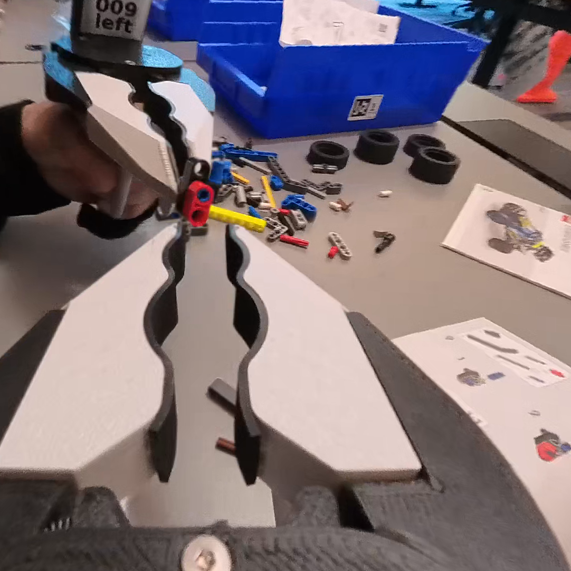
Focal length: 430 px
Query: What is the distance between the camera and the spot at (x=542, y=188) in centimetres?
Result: 51.6 cm
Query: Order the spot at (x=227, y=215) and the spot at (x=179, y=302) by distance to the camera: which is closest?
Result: The spot at (x=179, y=302)
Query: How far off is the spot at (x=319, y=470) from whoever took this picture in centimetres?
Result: 6.8 cm
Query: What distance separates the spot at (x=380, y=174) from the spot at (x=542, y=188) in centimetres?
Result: 17.8 cm
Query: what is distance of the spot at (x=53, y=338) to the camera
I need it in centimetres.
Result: 7.9 cm
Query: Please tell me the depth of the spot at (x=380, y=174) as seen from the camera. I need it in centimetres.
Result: 47.4 cm
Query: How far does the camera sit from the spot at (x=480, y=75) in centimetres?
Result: 238.4 cm
